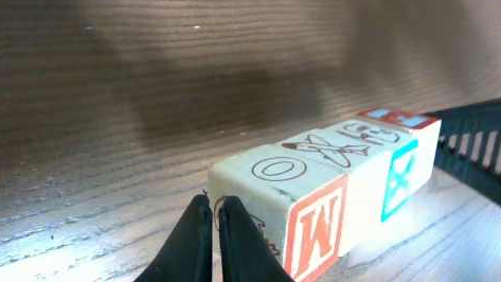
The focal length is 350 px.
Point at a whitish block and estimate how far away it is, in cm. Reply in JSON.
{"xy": [307, 180], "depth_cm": 9.9}
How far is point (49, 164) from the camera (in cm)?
12.5
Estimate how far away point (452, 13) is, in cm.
34.6
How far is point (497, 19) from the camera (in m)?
0.428
